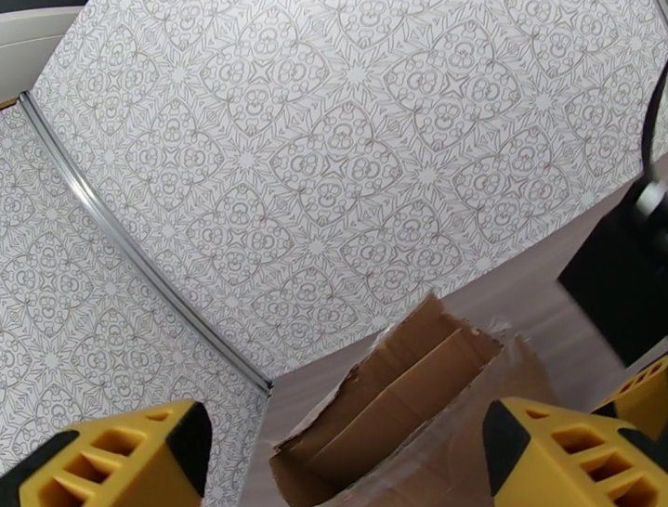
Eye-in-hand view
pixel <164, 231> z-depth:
77.1 cm
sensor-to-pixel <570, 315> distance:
47.6 cm
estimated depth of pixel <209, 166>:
69.4 cm
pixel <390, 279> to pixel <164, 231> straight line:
47.7 cm
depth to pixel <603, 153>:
57.2 cm
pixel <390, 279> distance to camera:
75.7 cm
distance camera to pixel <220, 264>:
79.4 cm
